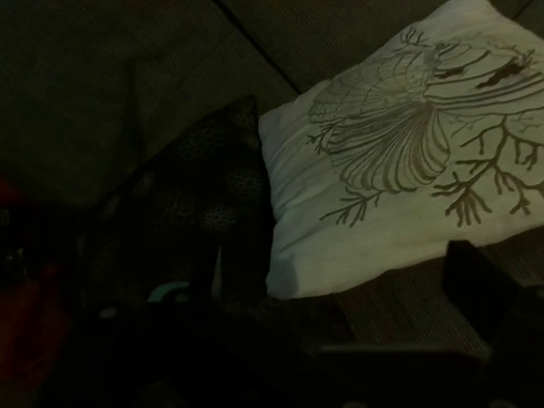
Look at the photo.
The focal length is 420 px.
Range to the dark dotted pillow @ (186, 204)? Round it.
Around 62cm.
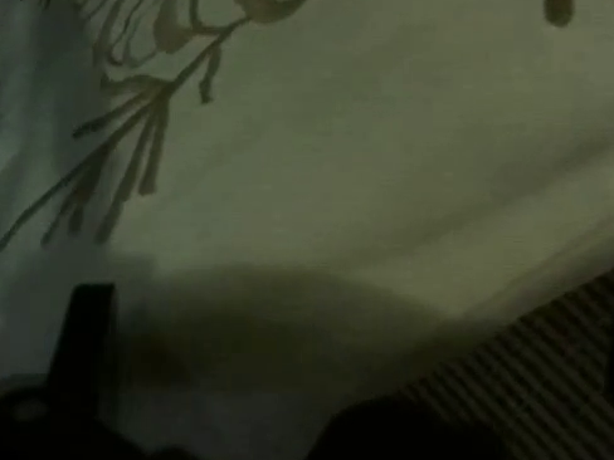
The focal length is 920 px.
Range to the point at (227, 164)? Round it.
Around 16cm.
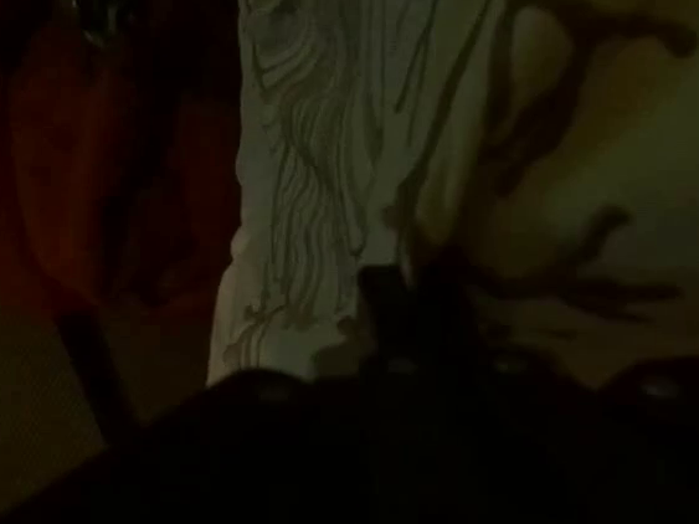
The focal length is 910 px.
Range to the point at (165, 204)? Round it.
Around 65cm.
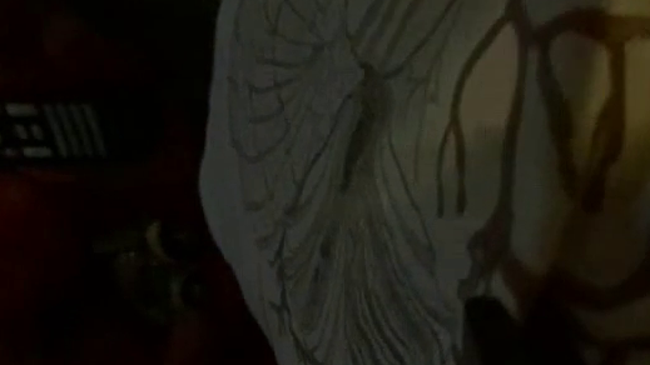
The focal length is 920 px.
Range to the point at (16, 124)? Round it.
Around 58cm.
